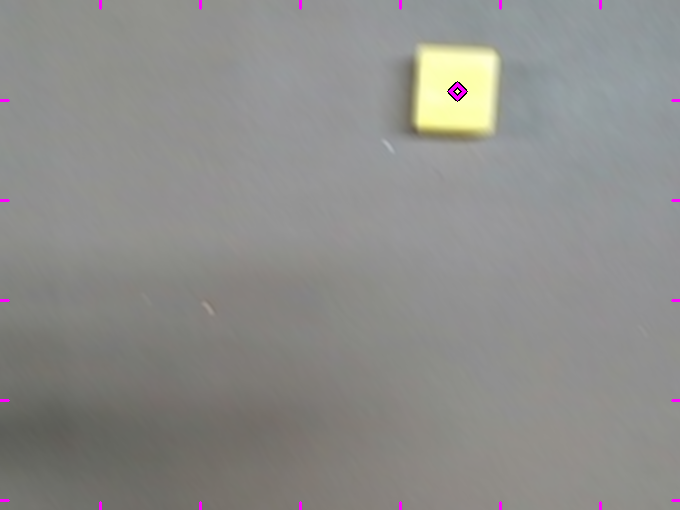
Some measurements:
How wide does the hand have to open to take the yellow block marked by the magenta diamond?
5.3cm.
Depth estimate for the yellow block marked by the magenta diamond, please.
53.0cm.
